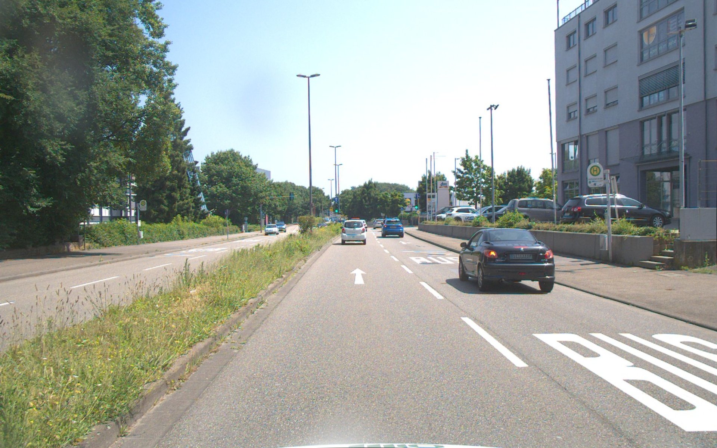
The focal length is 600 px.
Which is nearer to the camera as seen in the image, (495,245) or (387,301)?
(387,301)

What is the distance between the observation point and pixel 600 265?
18636 mm

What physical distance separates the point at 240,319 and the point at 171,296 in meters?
1.59

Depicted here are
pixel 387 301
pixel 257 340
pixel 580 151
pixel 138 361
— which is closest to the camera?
pixel 138 361

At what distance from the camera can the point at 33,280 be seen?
18.8 metres

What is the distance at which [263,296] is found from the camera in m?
11.4

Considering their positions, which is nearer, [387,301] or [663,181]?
[387,301]

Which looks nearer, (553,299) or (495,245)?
(553,299)

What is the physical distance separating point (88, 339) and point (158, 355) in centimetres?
176

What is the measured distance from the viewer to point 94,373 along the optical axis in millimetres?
4752

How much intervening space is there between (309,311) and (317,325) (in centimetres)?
148

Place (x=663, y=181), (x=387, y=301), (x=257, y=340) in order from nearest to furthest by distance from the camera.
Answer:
(x=257, y=340) → (x=387, y=301) → (x=663, y=181)

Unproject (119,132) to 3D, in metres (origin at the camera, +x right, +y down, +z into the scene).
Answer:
(-13.38, -4.57, 32.99)

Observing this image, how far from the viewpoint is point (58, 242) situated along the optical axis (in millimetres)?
32686

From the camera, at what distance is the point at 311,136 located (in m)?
38.2

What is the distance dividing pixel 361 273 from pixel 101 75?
18.2m

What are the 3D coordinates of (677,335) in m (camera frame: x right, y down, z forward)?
(4.30, 1.50, 8.29)

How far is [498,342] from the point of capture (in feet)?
25.5

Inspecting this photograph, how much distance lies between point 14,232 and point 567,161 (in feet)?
139

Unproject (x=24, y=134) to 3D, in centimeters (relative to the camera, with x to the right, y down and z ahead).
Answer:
(-1392, -335, 2467)

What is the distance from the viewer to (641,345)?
7.59 metres

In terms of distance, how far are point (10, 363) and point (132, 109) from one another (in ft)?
83.5

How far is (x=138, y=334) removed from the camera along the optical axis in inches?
256
